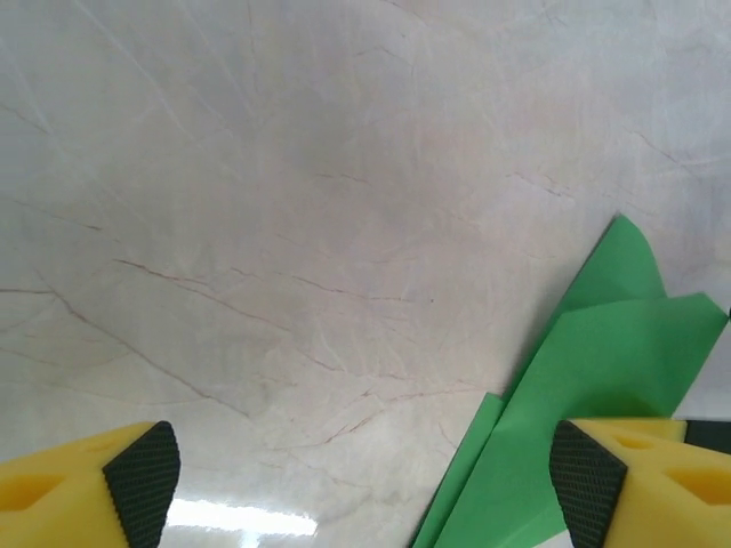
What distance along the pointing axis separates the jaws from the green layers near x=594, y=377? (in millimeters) 75 millimeters
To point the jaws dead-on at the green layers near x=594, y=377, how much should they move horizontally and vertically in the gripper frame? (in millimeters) 95 millimeters to the right; 44 millimeters down
